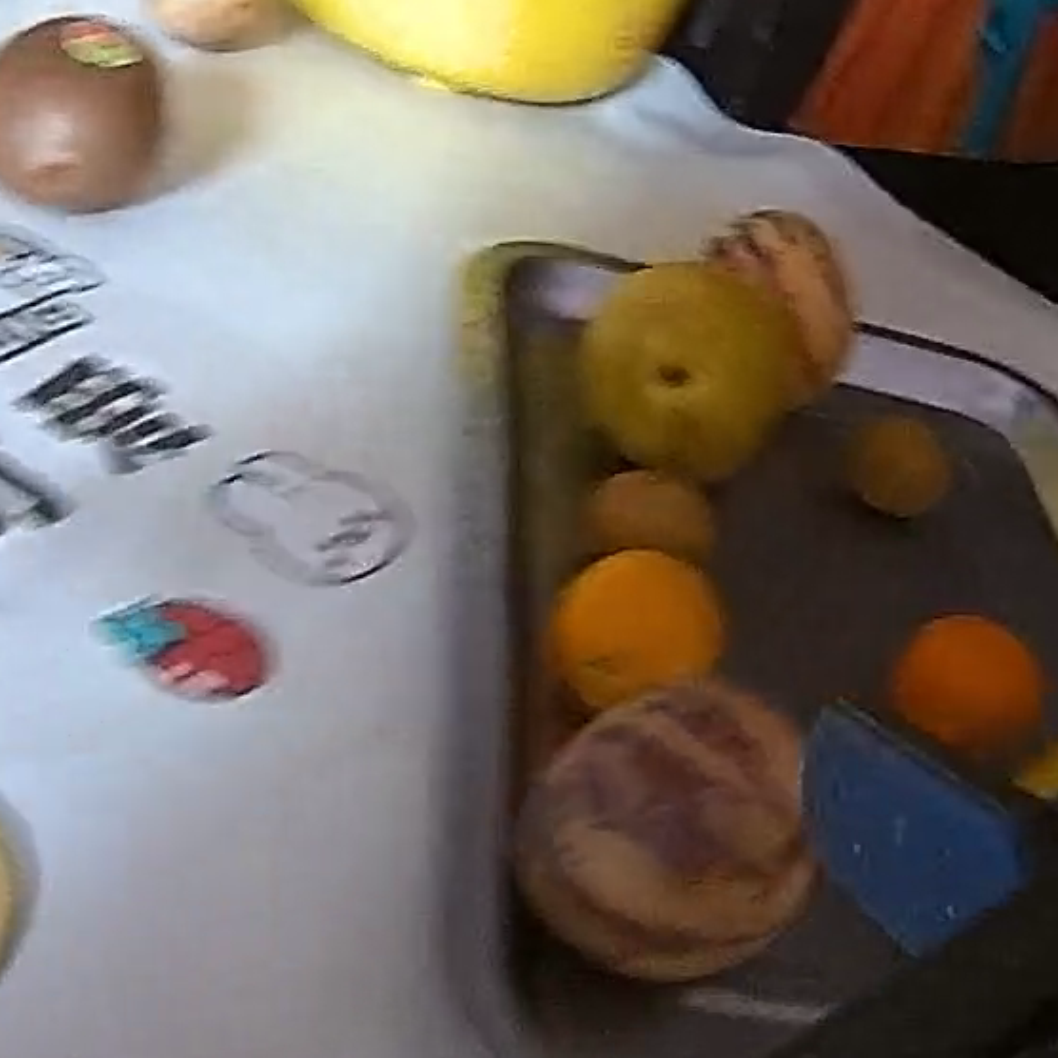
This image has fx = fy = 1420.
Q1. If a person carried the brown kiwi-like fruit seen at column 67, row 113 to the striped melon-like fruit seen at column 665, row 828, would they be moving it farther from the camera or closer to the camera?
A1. closer

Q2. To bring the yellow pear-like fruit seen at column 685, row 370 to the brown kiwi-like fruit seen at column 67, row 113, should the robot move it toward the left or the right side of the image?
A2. left

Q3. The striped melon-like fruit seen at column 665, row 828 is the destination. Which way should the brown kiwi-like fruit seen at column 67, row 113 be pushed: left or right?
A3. right

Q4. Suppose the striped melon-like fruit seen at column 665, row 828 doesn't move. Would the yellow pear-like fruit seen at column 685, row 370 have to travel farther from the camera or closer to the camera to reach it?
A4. closer

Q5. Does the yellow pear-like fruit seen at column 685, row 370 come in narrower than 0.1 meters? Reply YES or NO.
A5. YES

